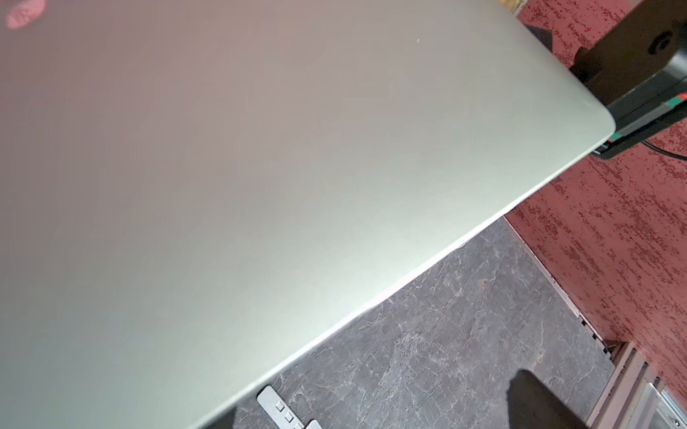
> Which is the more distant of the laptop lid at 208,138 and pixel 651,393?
pixel 651,393
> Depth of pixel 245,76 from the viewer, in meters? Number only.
0.099
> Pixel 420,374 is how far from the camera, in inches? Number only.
20.0
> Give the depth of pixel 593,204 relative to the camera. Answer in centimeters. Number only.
57.2
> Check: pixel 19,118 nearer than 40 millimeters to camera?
No
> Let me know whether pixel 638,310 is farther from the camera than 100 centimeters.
No
